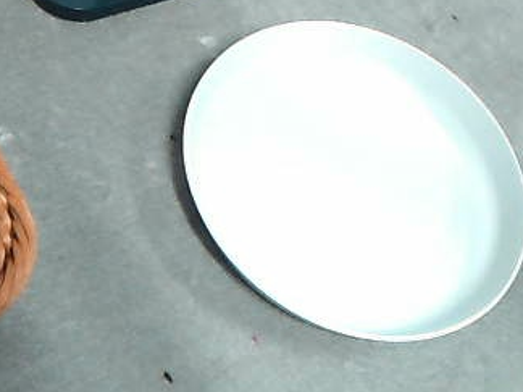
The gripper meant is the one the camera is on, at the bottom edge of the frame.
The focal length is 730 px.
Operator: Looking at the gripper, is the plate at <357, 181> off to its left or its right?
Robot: right
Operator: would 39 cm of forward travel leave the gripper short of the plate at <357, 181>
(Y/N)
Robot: N
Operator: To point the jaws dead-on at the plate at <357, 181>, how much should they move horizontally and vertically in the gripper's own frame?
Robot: 4.8 cm right, then 4.8 cm down
